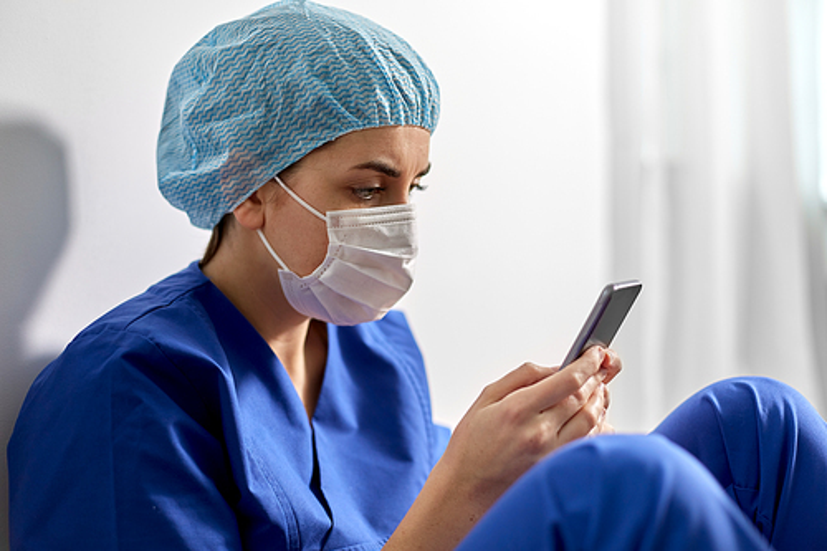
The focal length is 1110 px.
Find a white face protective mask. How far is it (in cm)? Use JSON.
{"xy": [354, 263], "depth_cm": 91.8}
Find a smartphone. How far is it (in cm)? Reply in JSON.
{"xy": [604, 318], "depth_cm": 82.9}
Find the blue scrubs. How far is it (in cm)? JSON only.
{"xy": [217, 436], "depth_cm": 85.1}
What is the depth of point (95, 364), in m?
0.81
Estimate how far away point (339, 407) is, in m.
0.98
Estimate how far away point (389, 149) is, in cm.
90.9
